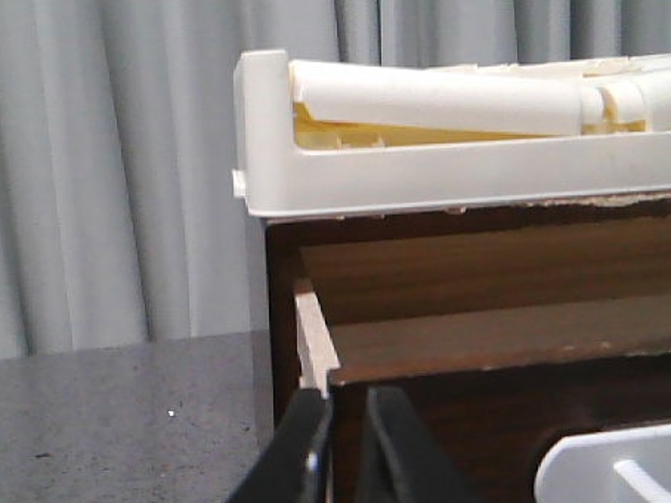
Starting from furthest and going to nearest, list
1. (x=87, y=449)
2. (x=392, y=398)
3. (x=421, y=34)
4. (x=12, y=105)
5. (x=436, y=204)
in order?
(x=421, y=34), (x=12, y=105), (x=87, y=449), (x=436, y=204), (x=392, y=398)

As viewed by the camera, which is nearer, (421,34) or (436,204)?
(436,204)

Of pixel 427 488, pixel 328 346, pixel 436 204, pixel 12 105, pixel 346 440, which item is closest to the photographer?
pixel 427 488

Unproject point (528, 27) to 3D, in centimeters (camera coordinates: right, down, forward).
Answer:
(23.2, -26.9, 87.0)

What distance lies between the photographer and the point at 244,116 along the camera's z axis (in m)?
0.32

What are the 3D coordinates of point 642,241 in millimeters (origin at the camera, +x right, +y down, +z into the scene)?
(184, -6, 435)

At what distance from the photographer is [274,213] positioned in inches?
12.27

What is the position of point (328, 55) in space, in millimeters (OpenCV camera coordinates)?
(-7, -217, 802)

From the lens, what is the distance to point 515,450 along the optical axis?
201 mm

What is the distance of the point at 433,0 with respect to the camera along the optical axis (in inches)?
33.19

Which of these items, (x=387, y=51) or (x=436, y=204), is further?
(x=387, y=51)

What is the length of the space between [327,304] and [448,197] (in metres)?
0.12

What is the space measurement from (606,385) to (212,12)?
0.69 meters

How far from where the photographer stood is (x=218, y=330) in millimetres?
861

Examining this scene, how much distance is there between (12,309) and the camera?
0.81m

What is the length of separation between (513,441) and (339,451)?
4.8cm

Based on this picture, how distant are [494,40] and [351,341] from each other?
0.55 m

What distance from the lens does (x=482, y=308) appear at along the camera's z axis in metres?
0.43

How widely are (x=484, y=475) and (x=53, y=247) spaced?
2.293 ft

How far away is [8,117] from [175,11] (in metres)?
0.21

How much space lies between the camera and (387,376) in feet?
0.63

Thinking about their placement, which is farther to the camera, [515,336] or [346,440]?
[515,336]

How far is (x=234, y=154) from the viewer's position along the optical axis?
83.3cm
